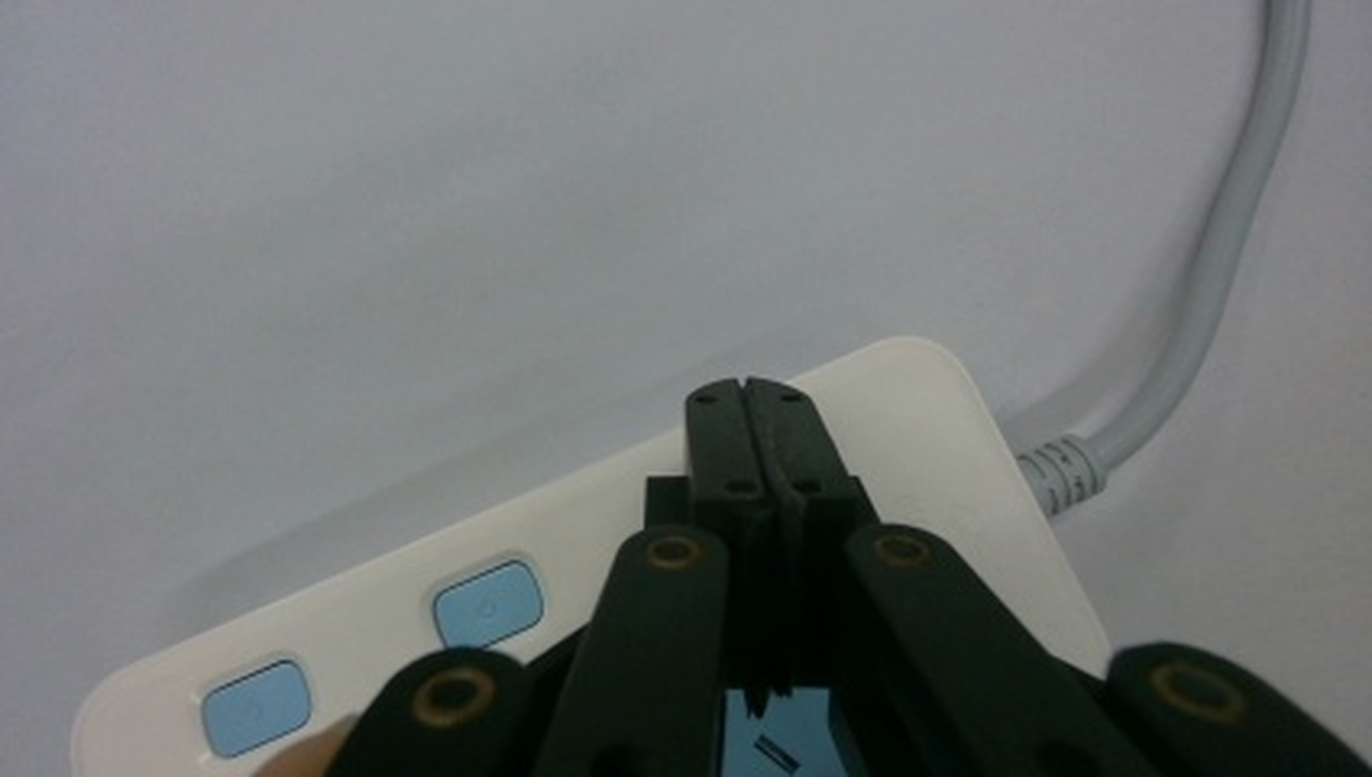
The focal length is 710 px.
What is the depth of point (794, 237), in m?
0.162
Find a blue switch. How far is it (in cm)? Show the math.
Location: (486, 607)
Opposite edges: (437, 629), (536, 588)
Apparent span = √((536 − 437)² + (629 − 588)²) = 107 px
Real span ≈ 1.8 cm
Depth = focal length × real span / apparent span = 710 × 1.8 / 107 = 11.9 cm
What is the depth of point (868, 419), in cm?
12.3
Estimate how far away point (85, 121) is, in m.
0.175
